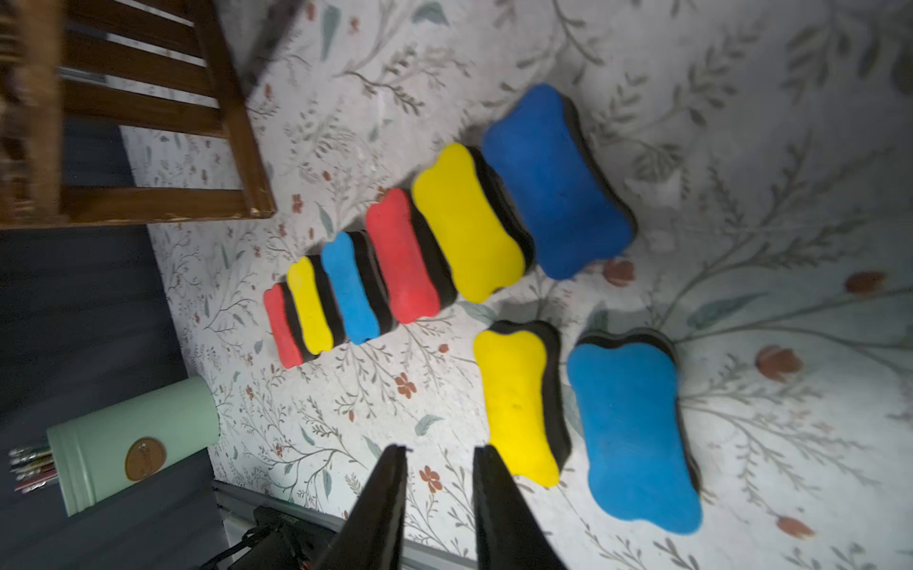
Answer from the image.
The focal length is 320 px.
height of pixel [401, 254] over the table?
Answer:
Relative to the table, the height of pixel [401, 254] is 21 mm.
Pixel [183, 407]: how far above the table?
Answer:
Pixel [183, 407] is 37 mm above the table.
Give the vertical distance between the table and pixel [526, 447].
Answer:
Measured up from the table, pixel [526, 447] is at 21 mm.
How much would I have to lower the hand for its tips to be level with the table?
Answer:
The tool tip's height over the table is 87 mm.
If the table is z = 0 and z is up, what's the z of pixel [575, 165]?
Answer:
Measured up from the table, pixel [575, 165] is at 21 mm.
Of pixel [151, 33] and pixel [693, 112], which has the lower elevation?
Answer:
The one that's lower is pixel [693, 112].
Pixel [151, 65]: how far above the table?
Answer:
Measured up from the table, pixel [151, 65] is at 65 mm.
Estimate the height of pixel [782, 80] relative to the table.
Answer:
Measured up from the table, pixel [782, 80] is at 0 mm.
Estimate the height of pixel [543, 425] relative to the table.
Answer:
Pixel [543, 425] is 21 mm above the table.
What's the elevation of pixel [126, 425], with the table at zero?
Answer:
Pixel [126, 425] is 97 mm above the table.
